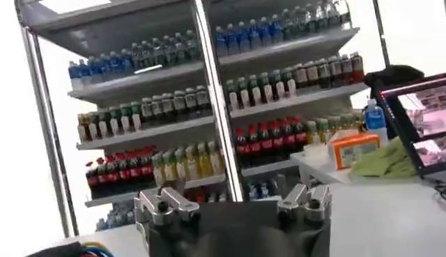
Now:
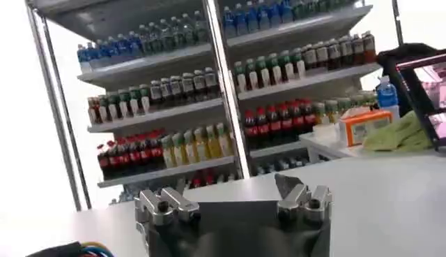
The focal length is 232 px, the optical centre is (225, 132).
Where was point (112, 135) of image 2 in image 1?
[102, 152]
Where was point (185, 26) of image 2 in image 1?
[177, 44]
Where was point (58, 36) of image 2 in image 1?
[49, 54]
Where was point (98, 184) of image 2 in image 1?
[86, 203]
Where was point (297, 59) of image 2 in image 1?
[288, 78]
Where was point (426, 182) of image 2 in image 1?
[411, 216]
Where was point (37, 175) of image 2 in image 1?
[22, 192]
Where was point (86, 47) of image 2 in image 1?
[77, 63]
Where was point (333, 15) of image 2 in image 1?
[322, 36]
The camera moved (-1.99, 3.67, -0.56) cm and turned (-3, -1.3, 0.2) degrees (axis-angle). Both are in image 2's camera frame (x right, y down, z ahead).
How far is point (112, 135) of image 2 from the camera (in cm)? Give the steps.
Match in image 1: (102, 152)
Lens distortion: small
With the camera's turn undone = (102, 152) rotated by (3, 1.3, -0.2) degrees = (109, 140)
Disparity in y = 140 - 135 = 5 px, too small to triangulate
Estimated depth: about 184.5 cm
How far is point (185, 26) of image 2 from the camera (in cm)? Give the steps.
Match in image 1: (177, 44)
Lens distortion: small
With the camera's turn undone = (177, 44) rotated by (3, 1.3, -0.2) degrees = (181, 30)
Disparity in x = 181 - 185 = -4 px, too small to triangulate
Estimated depth: about 146.2 cm
